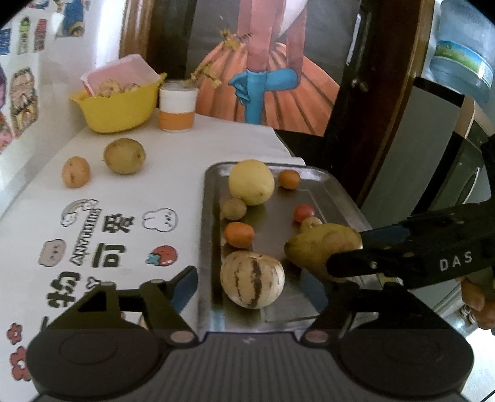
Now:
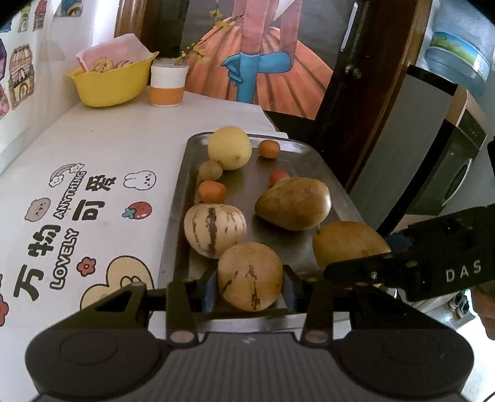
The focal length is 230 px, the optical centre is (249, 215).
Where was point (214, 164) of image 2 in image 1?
[238, 201]
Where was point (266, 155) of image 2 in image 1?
[287, 186]
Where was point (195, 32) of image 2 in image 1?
[201, 49]
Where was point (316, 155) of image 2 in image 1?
[335, 182]
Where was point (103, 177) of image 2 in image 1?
[119, 216]
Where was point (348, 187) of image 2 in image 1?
[360, 201]
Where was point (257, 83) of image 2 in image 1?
[265, 101]
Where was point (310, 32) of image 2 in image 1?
[315, 46]
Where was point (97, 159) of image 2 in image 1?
[111, 195]
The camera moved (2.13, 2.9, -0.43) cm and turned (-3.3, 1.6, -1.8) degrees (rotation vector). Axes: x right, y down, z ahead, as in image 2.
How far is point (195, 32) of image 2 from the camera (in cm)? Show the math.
Same point in image 1: (201, 49)
Lens distortion: too large to triangulate
Depth ~ 57.6 cm
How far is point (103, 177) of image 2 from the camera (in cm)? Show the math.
Same point in image 1: (119, 216)
Lens distortion: too large to triangulate
Depth ~ 23.3 cm
